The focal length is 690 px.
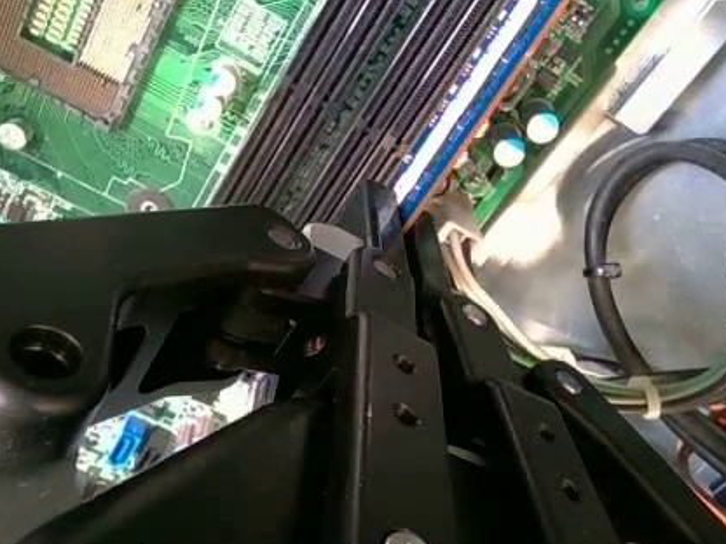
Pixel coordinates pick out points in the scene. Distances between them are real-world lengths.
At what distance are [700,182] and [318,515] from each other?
0.170 meters

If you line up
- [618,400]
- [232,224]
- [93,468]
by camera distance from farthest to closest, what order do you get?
[93,468] → [618,400] → [232,224]

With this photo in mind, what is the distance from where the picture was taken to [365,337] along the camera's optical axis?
0.093 m

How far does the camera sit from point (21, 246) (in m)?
0.079

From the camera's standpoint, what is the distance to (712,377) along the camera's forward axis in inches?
6.13

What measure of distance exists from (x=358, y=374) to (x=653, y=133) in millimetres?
140

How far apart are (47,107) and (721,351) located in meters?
0.218

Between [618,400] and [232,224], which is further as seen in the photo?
[618,400]

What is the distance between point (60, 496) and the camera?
2.67 inches

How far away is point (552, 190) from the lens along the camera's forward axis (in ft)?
0.644

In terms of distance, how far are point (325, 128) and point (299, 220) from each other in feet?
0.089

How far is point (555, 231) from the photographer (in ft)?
0.669

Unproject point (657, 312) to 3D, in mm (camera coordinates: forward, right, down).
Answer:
(221, 94, 13)

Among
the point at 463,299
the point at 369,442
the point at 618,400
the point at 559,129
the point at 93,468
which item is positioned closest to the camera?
the point at 369,442

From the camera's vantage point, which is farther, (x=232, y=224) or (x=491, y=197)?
(x=491, y=197)

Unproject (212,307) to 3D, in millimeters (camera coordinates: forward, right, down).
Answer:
(102, -22, 5)

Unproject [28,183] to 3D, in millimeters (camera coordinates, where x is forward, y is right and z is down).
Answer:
(184, -90, -24)

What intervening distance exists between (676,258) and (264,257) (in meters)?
0.153

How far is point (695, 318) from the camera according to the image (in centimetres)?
22.1

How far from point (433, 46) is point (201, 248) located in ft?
0.290

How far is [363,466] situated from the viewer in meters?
0.071

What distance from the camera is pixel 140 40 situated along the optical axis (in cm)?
16.2

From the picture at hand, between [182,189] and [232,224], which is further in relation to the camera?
[182,189]
